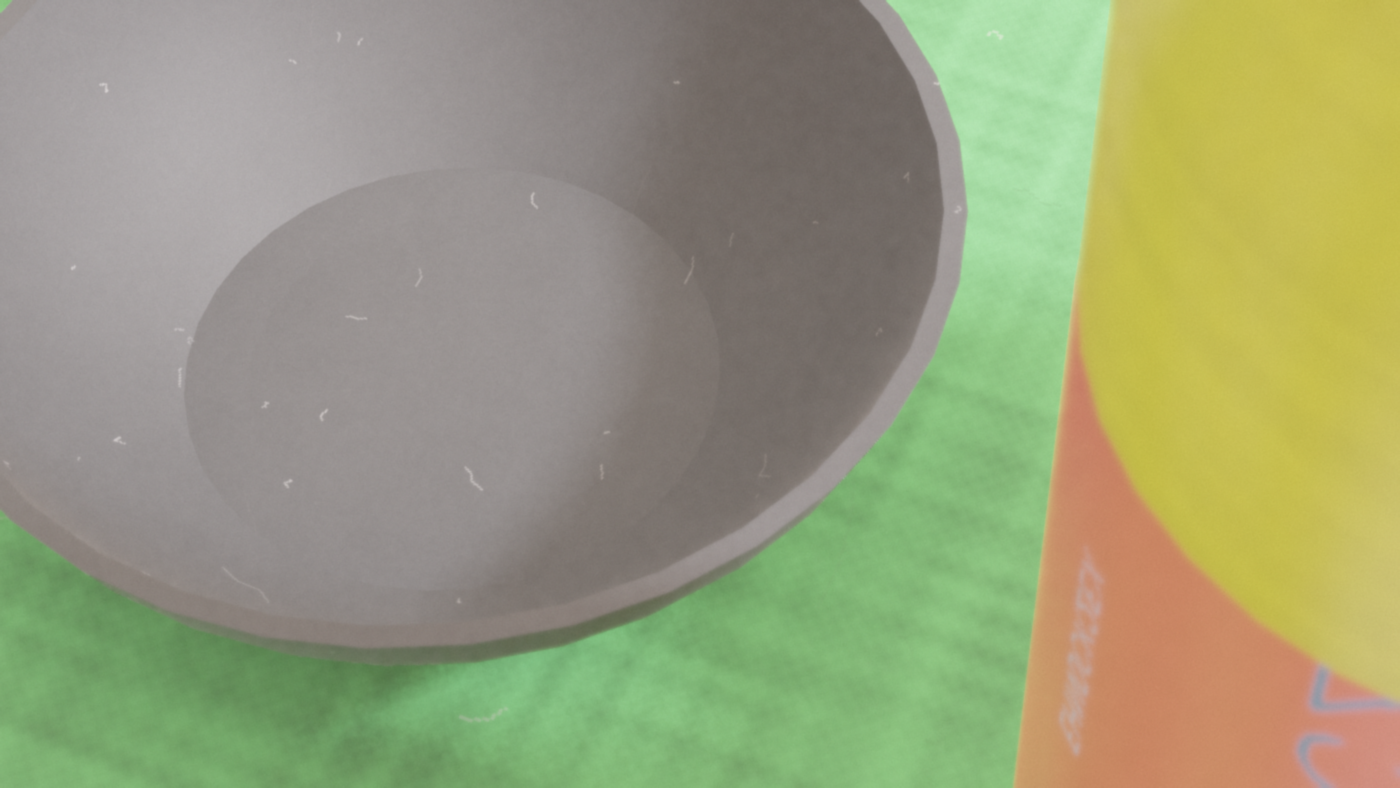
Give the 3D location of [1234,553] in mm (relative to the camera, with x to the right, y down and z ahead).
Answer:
(37, 11, 213)

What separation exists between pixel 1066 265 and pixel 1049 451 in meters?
0.03

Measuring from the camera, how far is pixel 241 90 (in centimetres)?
43.1

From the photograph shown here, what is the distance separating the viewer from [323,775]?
38.2 centimetres

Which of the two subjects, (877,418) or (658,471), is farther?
(658,471)

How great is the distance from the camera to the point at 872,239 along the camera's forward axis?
40.3 cm

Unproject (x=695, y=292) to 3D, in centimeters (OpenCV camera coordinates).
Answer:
(-0.1, -1.4, 42.2)

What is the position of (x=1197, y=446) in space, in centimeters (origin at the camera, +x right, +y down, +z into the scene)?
(3.4, 0.4, 21.0)

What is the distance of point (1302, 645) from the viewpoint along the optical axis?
0.699 feet

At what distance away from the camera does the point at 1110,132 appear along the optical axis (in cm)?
21.0

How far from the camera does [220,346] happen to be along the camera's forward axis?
41.8cm

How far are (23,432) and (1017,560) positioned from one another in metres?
0.13

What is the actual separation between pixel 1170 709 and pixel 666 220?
0.20 metres

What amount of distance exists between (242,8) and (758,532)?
123 millimetres

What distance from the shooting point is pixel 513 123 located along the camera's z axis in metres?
0.44

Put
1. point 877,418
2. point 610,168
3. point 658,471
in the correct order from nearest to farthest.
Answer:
point 877,418
point 658,471
point 610,168

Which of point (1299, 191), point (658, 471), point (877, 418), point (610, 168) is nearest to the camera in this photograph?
point (1299, 191)

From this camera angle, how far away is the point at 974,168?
17.35 inches

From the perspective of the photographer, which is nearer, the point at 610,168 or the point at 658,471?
the point at 658,471

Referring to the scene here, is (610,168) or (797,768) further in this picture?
(610,168)

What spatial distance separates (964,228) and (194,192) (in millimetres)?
111

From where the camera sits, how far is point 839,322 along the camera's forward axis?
1.318 feet

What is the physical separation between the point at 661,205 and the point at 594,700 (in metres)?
0.08
